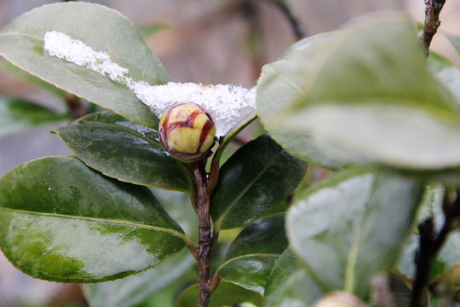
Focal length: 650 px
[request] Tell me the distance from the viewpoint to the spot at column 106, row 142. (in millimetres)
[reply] Depth: 204 mm.
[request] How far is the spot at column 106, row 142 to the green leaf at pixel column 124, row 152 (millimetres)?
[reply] Around 7 mm, point to point.
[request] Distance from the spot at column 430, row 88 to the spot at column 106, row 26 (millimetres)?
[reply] About 112 mm apart.
